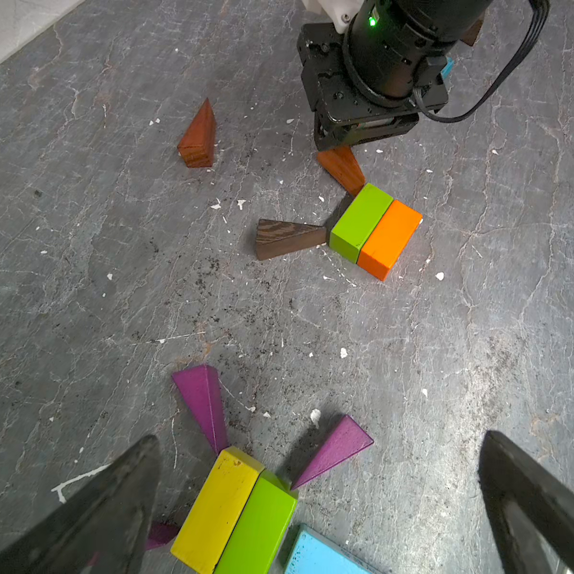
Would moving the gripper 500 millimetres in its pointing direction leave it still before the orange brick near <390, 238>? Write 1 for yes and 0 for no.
0
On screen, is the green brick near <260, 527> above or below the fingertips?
Below.
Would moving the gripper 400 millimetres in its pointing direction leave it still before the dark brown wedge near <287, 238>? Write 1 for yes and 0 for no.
0
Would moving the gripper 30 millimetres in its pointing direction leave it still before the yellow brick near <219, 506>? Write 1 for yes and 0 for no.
1
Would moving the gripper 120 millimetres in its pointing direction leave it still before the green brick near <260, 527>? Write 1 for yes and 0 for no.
0
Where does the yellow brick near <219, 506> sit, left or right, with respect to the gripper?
Left.
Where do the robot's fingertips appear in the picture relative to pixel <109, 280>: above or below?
Below.
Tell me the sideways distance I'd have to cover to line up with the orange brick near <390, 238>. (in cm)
Right by 5.9 centimetres.
